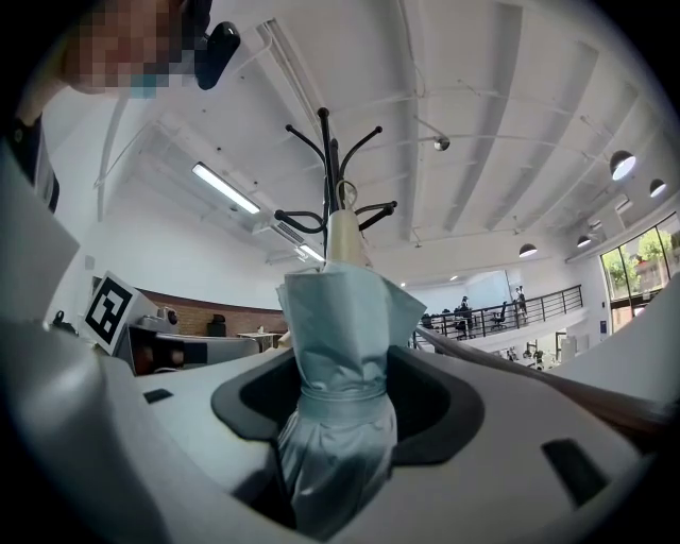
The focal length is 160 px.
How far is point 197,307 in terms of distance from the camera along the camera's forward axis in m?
2.470

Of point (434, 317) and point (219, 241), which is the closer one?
point (219, 241)

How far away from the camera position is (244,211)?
281.1 cm

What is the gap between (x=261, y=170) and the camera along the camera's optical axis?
2246 millimetres

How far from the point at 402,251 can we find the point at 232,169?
4633 millimetres

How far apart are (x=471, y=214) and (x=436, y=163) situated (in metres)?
2.145

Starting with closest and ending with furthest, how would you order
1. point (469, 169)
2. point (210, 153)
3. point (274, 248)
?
point (210, 153) < point (469, 169) < point (274, 248)

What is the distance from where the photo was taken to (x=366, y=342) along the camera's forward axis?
68mm

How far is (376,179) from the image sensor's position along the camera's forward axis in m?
2.768

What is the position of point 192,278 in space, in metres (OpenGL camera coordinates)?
(-2.924, -0.146, -2.458)

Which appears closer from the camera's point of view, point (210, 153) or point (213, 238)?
point (210, 153)

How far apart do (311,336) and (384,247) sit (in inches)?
199.76

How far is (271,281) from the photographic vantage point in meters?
4.390

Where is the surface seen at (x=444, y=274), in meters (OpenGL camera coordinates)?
(2.972, -0.095, -4.252)

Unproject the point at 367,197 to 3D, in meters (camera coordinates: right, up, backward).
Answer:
(0.502, 1.554, -3.162)

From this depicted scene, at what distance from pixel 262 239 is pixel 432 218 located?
14.824 ft

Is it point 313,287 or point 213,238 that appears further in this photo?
point 213,238

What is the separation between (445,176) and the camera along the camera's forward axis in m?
2.672

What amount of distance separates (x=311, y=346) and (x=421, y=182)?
11.464ft

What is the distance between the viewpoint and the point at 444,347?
2.068 ft

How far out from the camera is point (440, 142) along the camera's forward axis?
53.65 inches

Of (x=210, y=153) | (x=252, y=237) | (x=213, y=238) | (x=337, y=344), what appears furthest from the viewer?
(x=252, y=237)

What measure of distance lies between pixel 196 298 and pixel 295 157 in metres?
3.159
